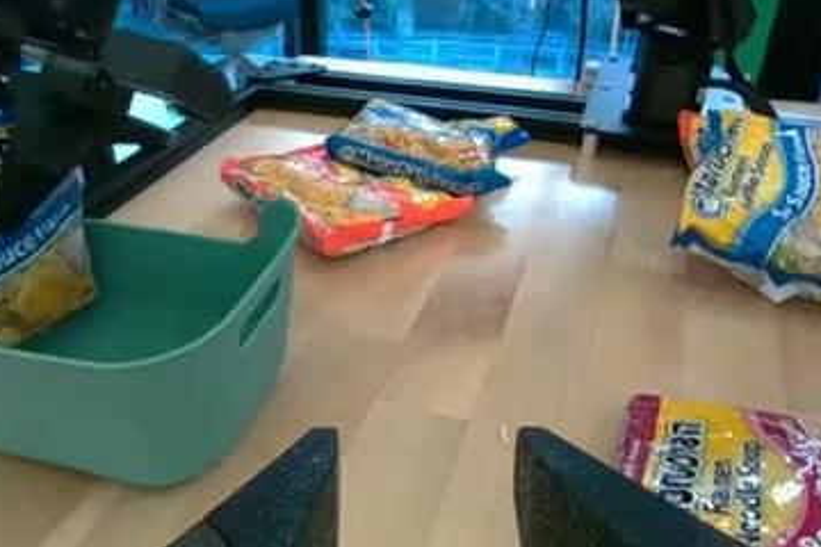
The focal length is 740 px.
Query: Sideways bump of the packet @ (x=817, y=491) with the gripper: trailing edge is right or left, camera view? Return JSON.
Result: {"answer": "left"}
Query: Pushing it away from the image centre, which direction does the teal tray @ (x=124, y=397) go: left or right? Return JSON.
Result: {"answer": "left"}
